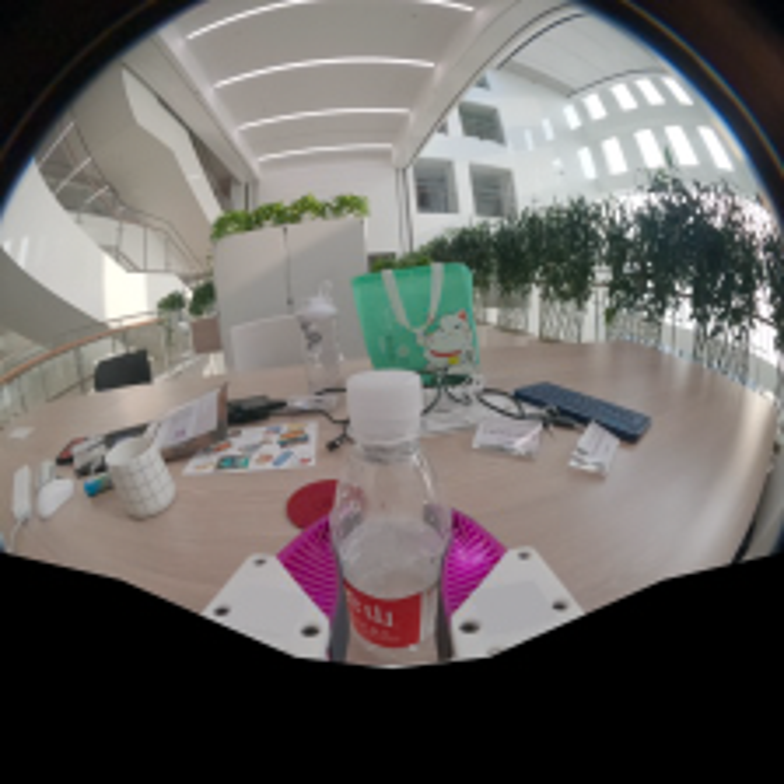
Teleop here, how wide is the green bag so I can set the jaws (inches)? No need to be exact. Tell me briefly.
About 9 inches, judging by the image.

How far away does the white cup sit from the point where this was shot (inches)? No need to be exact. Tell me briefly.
Somewhere near 9 inches.

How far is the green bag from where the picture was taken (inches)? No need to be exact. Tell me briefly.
24 inches.

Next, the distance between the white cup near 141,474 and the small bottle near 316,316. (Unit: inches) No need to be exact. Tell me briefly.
I'd say 17 inches.

